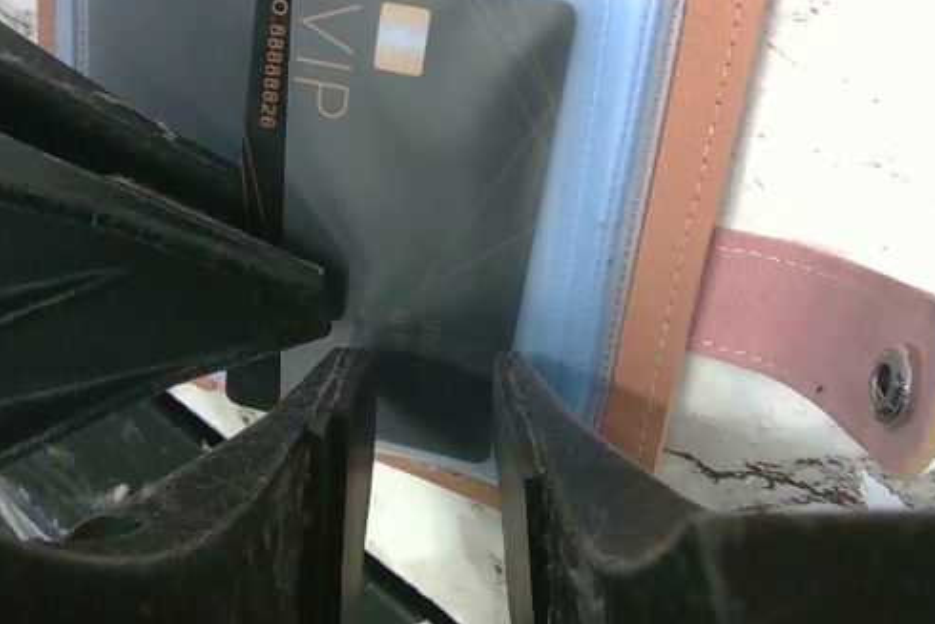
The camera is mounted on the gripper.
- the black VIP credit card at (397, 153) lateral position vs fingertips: Left by 0.006 meters.
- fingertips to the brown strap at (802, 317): 0.063 meters.
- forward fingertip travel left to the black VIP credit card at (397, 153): 0.024 meters.
